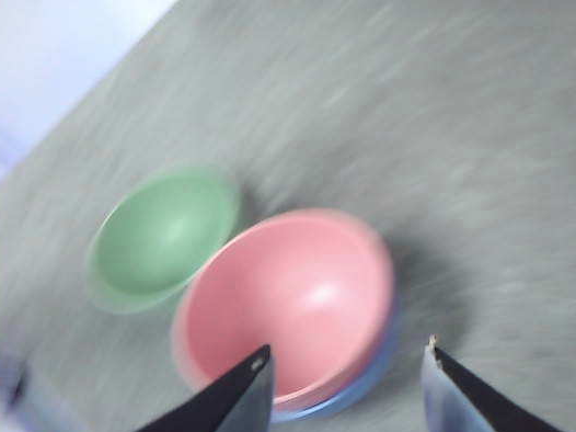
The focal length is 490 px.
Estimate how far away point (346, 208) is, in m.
0.471
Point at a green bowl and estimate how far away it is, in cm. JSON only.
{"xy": [164, 236], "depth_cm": 53.0}
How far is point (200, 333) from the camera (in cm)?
34.2
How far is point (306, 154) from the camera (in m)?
0.529
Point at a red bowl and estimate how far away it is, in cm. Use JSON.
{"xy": [285, 307], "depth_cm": 39.6}
